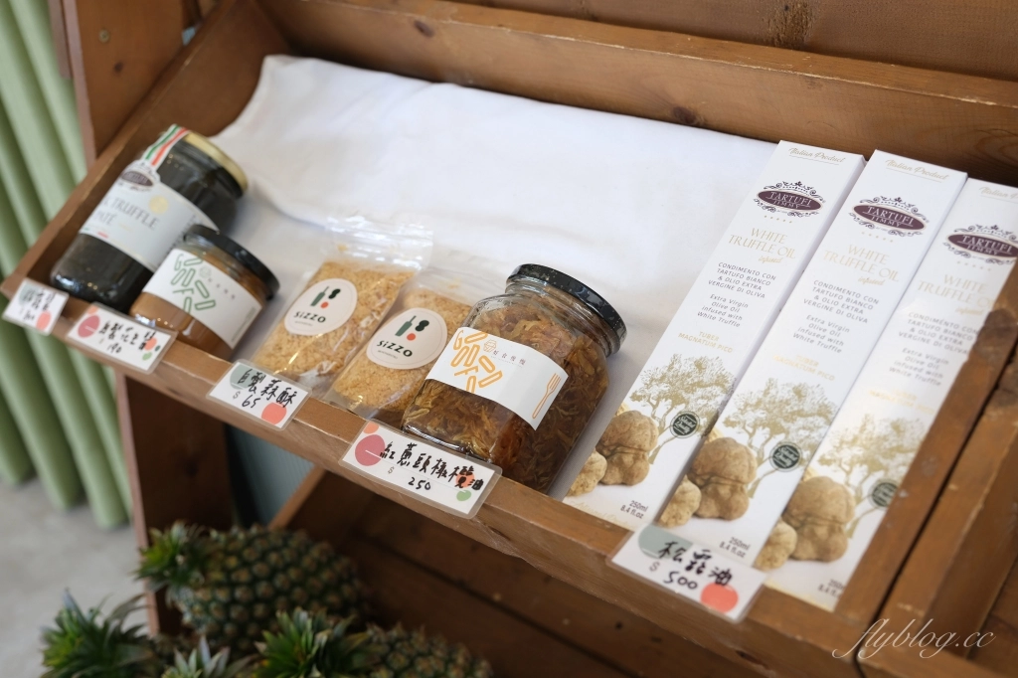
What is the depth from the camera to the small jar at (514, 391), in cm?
71.3
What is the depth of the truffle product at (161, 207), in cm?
95.7
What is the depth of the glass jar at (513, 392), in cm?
71.3
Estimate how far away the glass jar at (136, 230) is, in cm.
95.7
